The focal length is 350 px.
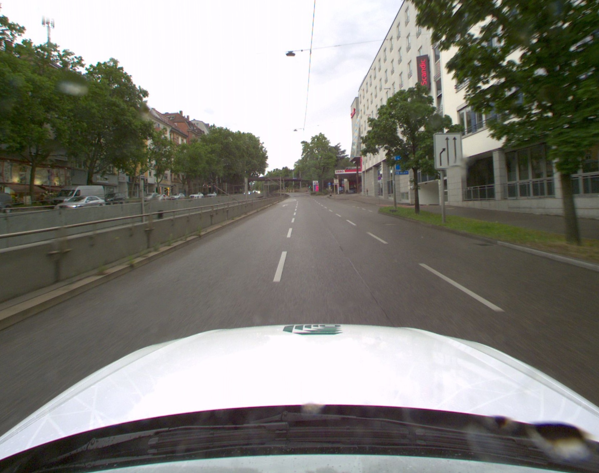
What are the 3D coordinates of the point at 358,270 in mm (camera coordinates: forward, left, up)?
(6891, -1149, -615)

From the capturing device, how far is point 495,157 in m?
20.5

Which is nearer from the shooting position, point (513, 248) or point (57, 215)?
point (513, 248)

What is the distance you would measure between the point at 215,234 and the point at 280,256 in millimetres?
5414

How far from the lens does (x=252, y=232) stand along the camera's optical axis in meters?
13.3

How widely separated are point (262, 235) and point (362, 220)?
6681 mm

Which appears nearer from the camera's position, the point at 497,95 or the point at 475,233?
the point at 497,95

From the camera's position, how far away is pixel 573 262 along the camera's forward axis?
7069 millimetres

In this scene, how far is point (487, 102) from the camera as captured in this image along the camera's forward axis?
10235 millimetres

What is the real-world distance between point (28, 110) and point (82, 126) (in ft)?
15.0

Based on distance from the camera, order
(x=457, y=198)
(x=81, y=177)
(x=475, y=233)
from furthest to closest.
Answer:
(x=81, y=177)
(x=457, y=198)
(x=475, y=233)

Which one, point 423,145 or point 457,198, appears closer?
point 423,145

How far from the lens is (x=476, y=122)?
2233 cm

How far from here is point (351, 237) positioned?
37.9 feet

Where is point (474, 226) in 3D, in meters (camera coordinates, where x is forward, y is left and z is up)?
(12.81, -6.44, 0.38)

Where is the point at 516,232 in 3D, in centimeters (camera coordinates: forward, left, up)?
(1105, -689, 14)

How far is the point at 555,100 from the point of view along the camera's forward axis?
811cm

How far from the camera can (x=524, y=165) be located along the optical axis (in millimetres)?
21533

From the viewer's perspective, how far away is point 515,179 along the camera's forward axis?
2207cm

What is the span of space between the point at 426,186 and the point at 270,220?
24.5 meters

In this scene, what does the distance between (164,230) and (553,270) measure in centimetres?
946

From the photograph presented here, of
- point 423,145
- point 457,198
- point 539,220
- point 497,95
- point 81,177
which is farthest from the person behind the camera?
point 81,177

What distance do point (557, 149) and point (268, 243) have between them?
7.65m
